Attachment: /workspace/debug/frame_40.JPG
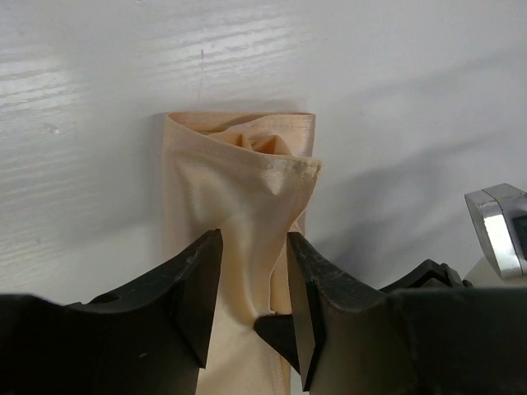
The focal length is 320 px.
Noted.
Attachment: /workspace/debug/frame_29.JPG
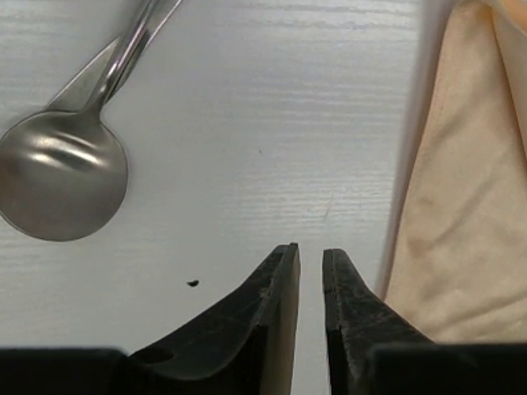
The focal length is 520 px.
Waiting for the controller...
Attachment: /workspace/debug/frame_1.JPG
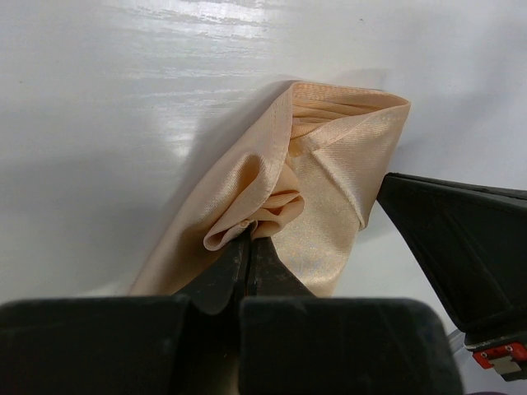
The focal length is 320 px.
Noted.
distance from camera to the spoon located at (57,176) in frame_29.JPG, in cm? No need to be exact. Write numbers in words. twenty-one centimetres
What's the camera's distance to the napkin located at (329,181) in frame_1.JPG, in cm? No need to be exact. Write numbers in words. sixteen centimetres
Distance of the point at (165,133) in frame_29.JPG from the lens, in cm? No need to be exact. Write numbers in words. twenty-four centimetres
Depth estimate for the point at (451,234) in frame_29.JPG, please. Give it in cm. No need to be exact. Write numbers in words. twenty-nine centimetres
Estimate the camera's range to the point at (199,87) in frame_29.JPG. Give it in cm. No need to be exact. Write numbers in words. twenty-three centimetres
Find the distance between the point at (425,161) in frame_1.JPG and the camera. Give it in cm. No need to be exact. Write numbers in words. twenty-two centimetres
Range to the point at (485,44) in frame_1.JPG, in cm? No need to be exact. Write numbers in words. twenty centimetres
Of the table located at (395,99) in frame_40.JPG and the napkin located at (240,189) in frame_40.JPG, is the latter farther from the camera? no
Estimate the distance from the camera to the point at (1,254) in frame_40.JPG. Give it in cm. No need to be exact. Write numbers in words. fifteen centimetres
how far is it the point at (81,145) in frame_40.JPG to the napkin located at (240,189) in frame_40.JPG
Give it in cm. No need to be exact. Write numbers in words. eight centimetres
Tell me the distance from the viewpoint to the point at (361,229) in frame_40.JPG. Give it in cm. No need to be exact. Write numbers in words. twenty-five centimetres
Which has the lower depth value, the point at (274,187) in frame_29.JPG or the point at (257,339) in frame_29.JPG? the point at (257,339) in frame_29.JPG
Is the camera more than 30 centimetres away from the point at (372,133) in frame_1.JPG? no
